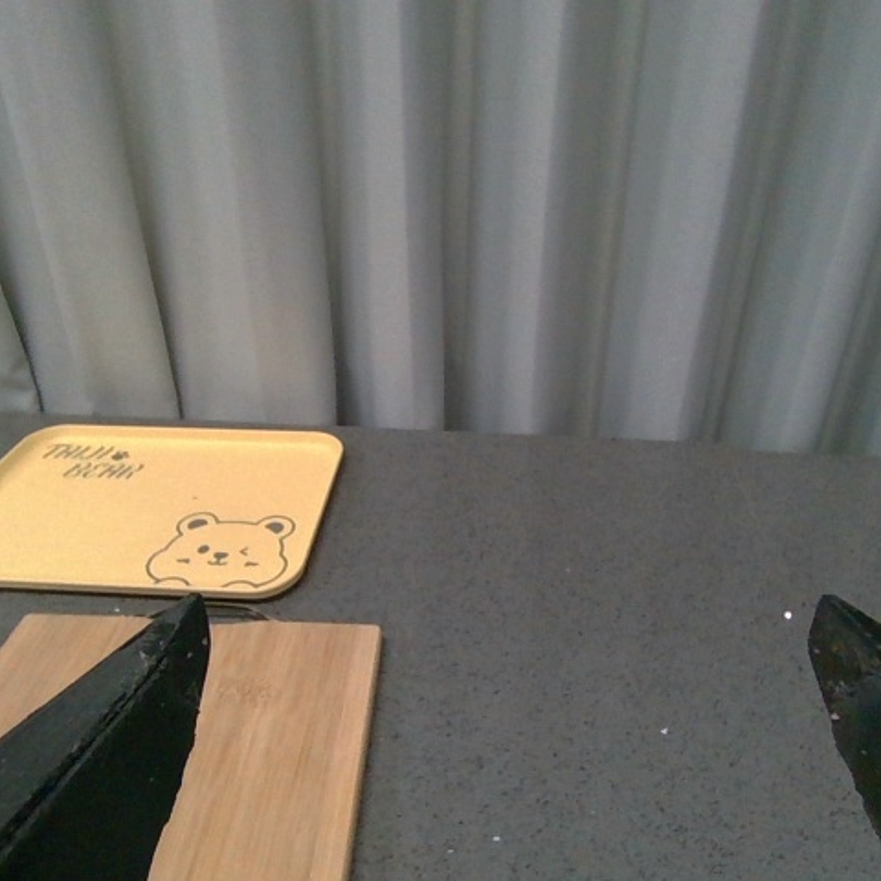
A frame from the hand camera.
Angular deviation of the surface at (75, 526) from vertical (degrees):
90 degrees
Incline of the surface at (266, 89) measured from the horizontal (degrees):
86 degrees
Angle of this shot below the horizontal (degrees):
29 degrees
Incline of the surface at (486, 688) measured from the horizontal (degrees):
0 degrees
